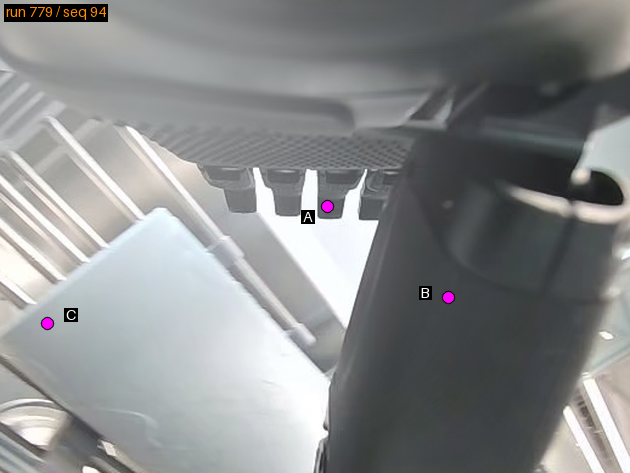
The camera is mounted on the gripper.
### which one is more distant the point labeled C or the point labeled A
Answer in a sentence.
I'd go with the point labeled A.

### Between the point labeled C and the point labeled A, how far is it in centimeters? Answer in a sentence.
That's roughly 10 centimeters.

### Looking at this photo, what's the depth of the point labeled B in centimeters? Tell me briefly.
4 centimeters from the camera.

